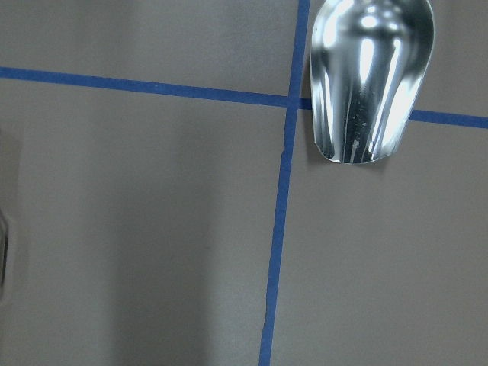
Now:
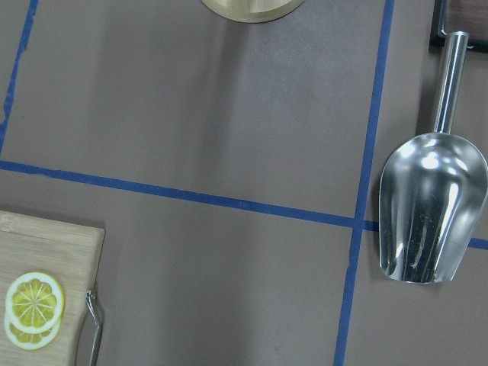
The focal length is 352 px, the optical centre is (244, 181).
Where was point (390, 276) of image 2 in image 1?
[329, 159]
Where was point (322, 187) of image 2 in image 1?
[250, 63]
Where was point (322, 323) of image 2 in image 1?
[256, 217]
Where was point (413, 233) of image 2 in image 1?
[352, 108]
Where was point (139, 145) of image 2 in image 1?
[30, 24]
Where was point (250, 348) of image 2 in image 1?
[177, 249]
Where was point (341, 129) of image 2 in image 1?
out of view
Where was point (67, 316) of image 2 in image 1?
out of view
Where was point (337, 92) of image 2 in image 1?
out of view
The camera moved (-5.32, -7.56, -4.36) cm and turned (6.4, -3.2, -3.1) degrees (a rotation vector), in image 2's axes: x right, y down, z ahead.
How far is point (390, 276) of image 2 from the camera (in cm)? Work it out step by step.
Match in image 1: (329, 159)
Lens distortion: small
Corrected for the turn = (329, 159) rotated by (-6.4, 3.2, 3.1) degrees = (350, 204)
Parallax in y = 204 − 276 = -72 px
Pixels from centre = 204 − 181 = 23 px
Depth = (focal length × move down − pixels from centre × move ahead) / parallax = (352 × (-7.56) − 23 × (-4.36)) / (-72) = (-2661.12 − (-100.28)) / (-72) = -2560.84 / (-72) = 35.6 cm
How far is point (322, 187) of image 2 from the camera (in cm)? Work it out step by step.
Match in image 1: (250, 63)
Lens distortion: small
Corrected for the turn = (250, 63) rotated by (-6.4, 3.2, 3.1) degrees = (274, 106)
Parallax in y = 106 − 187 = -81 px
Pixels from centre = 106 − 181 = -75 px
Depth = (focal length × move down − pixels from centre × move ahead) / parallax = (352 × (-7.56) − (-75) × (-4.36)) / (-81) = (-2661.12 − 327) / (-81) = -2988.12 / (-81) = 36.9 cm
